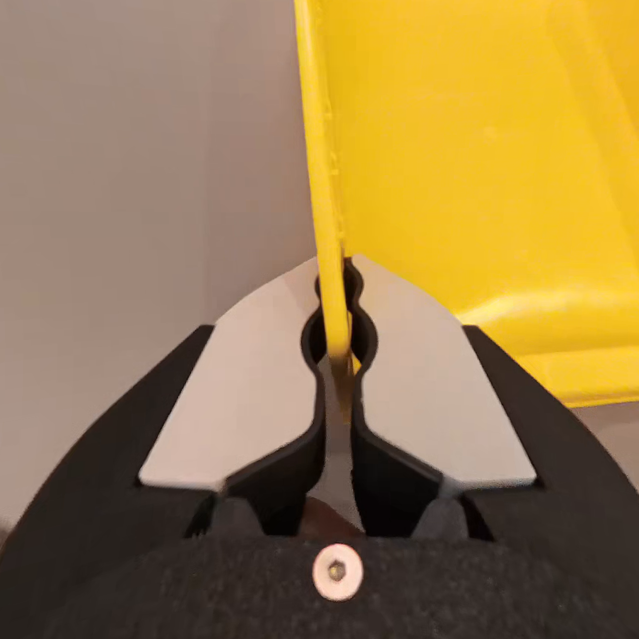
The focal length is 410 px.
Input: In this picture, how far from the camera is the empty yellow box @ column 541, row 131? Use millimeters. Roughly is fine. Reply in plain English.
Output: From the lens, the empty yellow box @ column 541, row 131 is about 222 millimeters away.
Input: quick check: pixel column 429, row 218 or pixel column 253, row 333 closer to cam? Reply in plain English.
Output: Measured from the camera, the closer of pixel column 429, row 218 and pixel column 253, row 333 is pixel column 253, row 333.
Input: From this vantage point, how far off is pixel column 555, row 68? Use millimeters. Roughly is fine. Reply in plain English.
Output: The image puts pixel column 555, row 68 at a depth of 234 millimeters.
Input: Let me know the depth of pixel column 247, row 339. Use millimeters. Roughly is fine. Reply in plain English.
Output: In camera coordinates, pixel column 247, row 339 has a depth of 93 millimeters.
